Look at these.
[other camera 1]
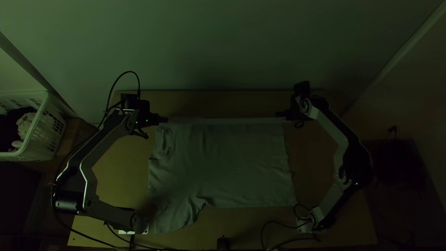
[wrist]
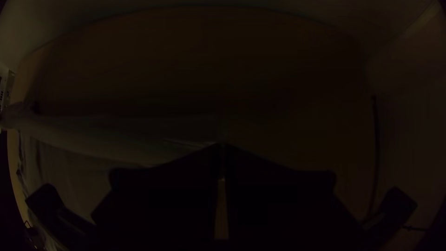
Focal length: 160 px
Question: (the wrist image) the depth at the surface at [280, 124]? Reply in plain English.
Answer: Close to 0.191 m.

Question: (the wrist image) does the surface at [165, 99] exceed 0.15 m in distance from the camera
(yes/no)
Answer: yes

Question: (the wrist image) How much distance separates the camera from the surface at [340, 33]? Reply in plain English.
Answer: Close to 0.242 m.

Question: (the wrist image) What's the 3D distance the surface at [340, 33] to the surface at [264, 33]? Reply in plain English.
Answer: 0.190 m or so.

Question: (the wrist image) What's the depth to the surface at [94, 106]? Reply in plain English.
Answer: Close to 0.183 m.

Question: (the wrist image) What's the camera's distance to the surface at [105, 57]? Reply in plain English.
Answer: It's 0.202 m away.

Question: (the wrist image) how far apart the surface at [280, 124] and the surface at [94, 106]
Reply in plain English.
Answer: Approximately 0.266 m.

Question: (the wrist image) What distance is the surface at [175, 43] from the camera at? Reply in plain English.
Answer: I'd say 0.211 m.

